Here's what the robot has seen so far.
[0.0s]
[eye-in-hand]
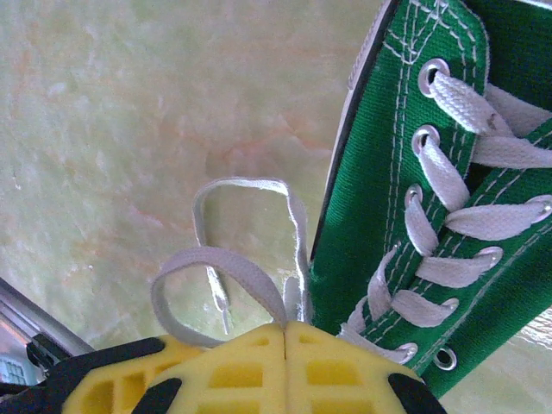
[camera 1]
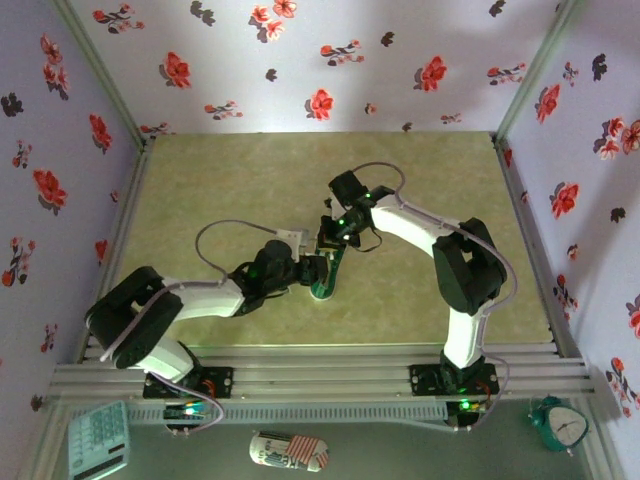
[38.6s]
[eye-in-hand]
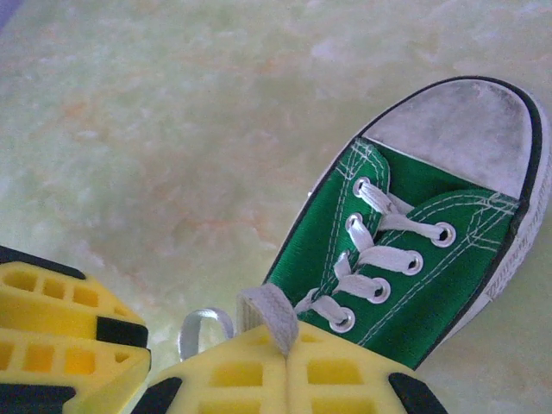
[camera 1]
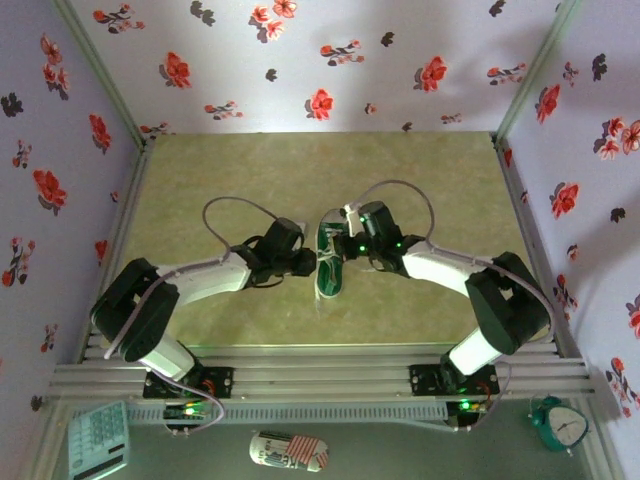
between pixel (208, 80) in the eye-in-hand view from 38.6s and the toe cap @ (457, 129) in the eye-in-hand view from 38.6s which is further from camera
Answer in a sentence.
Between pixel (208, 80) in the eye-in-hand view from 38.6s and the toe cap @ (457, 129) in the eye-in-hand view from 38.6s, the more distant from the lens is pixel (208, 80) in the eye-in-hand view from 38.6s.
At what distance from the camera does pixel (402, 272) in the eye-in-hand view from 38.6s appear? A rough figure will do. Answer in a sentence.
Judging by eye, pixel (402, 272) in the eye-in-hand view from 38.6s is 13 centimetres from the camera.
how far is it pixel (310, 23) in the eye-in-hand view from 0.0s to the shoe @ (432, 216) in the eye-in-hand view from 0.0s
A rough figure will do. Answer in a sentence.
Pixel (310, 23) in the eye-in-hand view from 0.0s and the shoe @ (432, 216) in the eye-in-hand view from 0.0s are 9 centimetres apart.
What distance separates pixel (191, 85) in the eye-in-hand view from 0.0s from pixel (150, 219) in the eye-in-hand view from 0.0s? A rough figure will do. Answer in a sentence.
The segment joining pixel (191, 85) in the eye-in-hand view from 0.0s and pixel (150, 219) in the eye-in-hand view from 0.0s has a length of 10 centimetres.
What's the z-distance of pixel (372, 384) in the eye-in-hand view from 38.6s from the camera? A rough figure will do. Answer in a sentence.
The distance between the lens and pixel (372, 384) in the eye-in-hand view from 38.6s is 6 centimetres.
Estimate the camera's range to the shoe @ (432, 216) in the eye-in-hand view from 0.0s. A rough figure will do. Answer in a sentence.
The camera's distance to the shoe @ (432, 216) in the eye-in-hand view from 0.0s comes out to 9 centimetres.
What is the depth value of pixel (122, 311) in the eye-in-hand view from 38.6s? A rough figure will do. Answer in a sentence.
The distance from the camera to pixel (122, 311) in the eye-in-hand view from 38.6s is 14 centimetres.
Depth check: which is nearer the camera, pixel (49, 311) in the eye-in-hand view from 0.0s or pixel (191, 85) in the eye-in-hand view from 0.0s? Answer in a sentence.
When pixel (49, 311) in the eye-in-hand view from 0.0s and pixel (191, 85) in the eye-in-hand view from 0.0s are compared by distance to the camera, the closer is pixel (191, 85) in the eye-in-hand view from 0.0s.
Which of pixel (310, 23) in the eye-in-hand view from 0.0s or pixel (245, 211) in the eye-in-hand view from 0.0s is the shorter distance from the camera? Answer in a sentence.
From the camera's viewpoint, the closer of pixel (310, 23) in the eye-in-hand view from 0.0s and pixel (245, 211) in the eye-in-hand view from 0.0s is pixel (310, 23) in the eye-in-hand view from 0.0s.
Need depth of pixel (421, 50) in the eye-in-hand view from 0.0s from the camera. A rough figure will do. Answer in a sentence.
The image puts pixel (421, 50) in the eye-in-hand view from 0.0s at a depth of 9 centimetres.
